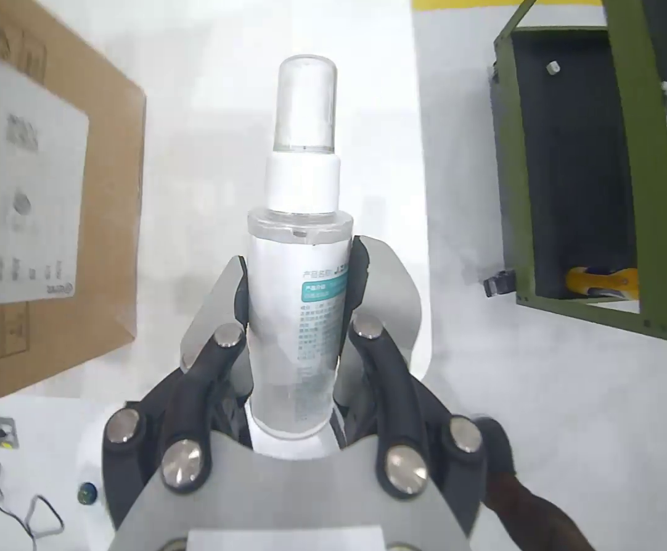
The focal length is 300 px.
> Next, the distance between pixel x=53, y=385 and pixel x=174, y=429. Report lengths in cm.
About 33.1cm.
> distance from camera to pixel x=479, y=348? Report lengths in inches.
About 34.9in.
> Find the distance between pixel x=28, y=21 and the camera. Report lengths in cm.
About 13.1cm.
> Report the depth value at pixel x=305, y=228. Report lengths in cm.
About 9.5cm.
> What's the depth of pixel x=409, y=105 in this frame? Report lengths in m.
About 0.248m.
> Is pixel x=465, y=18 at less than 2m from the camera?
Yes.
